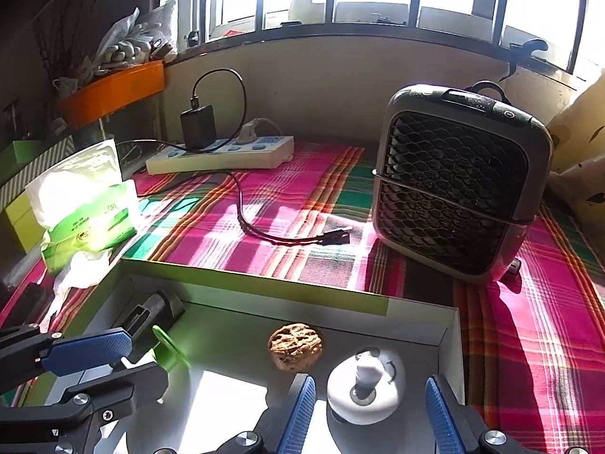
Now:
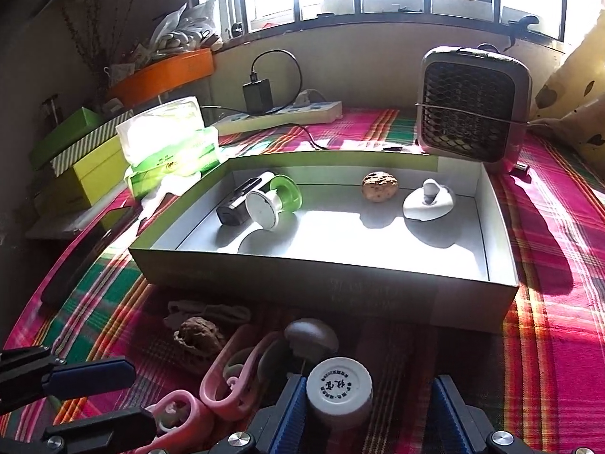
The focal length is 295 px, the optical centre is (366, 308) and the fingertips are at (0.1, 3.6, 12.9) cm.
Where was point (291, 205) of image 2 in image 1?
[180, 360]
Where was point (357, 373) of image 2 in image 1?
out of view
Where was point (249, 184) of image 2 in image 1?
[136, 316]
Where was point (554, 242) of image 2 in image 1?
[537, 419]
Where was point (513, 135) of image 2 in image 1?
[509, 240]
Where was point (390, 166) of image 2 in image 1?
[318, 303]
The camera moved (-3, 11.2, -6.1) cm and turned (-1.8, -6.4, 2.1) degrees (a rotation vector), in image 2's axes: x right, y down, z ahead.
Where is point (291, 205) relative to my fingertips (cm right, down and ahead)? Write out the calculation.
Match in image 1: (180, 360)
Lens distortion: too large to triangulate
Depth by eye: about 21.1 cm
Right of the camera: about -5.8 cm
Down from the camera: about -7.9 cm
Offset = (right, down, depth) - fingertips = (-5.8, -7.9, 21.1) - (0.1, 3.6, 12.9) = (-5.9, -11.5, 8.2) cm
Between the fingers? no
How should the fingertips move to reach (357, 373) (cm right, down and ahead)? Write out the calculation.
Match in image 1: out of view, so can't triangulate
Depth by eye: about 11.6 cm
Right of the camera = (x - centre x) * depth / focal length = (357 - 366) * 11.6 / 295 = -0.4 cm
Down from the camera = (y - centre y) * depth / focal length = (373 - 308) * 11.6 / 295 = 2.6 cm
Offset = (right, down, depth) - fingertips = (-0.4, 2.6, 11.6) - (0.1, 3.6, 12.9) = (-0.5, -1.0, -1.3) cm
Between the fingers? maybe
